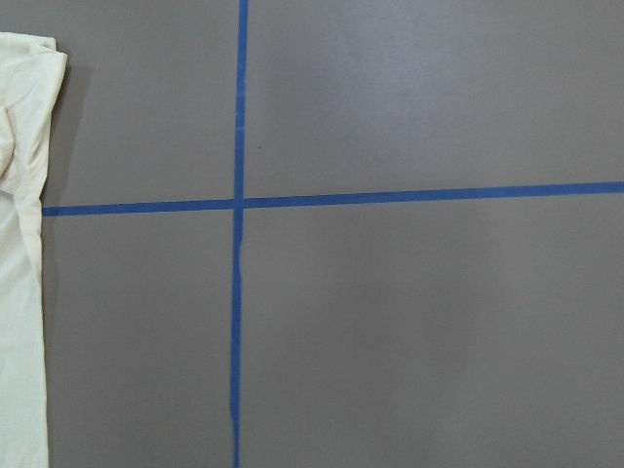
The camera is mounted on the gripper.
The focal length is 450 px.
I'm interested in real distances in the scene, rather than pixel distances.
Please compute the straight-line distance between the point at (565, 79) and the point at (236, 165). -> 12.7 inches.
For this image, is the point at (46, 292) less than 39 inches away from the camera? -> Yes.
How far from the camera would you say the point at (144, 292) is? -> 17.5 inches.
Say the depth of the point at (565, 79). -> 16.5 inches.
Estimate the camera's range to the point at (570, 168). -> 15.9 inches.
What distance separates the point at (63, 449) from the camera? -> 16.9 inches.
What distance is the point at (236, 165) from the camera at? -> 17.8 inches.
